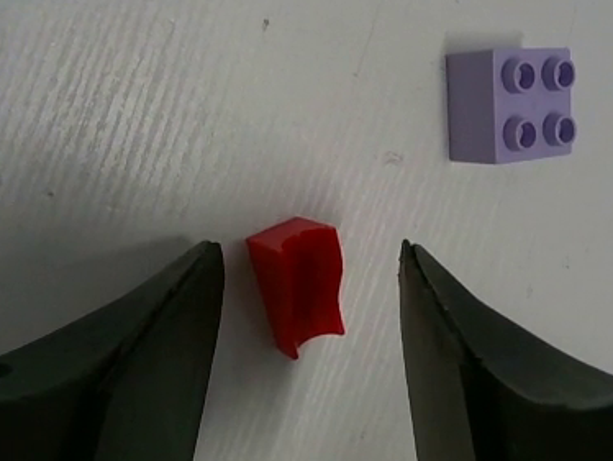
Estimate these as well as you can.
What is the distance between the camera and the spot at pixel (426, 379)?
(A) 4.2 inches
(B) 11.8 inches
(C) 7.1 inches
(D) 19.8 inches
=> A
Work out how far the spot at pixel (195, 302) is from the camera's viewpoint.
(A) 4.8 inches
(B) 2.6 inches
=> A
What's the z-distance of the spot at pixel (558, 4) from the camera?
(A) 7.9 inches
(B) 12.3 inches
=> A
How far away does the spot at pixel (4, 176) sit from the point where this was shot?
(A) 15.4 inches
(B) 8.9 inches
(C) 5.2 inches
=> C
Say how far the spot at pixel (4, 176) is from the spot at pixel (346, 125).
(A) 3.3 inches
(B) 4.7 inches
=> A
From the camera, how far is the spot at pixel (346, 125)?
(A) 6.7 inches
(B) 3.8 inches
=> A
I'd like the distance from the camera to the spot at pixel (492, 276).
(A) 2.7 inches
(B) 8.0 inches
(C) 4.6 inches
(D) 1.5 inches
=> B
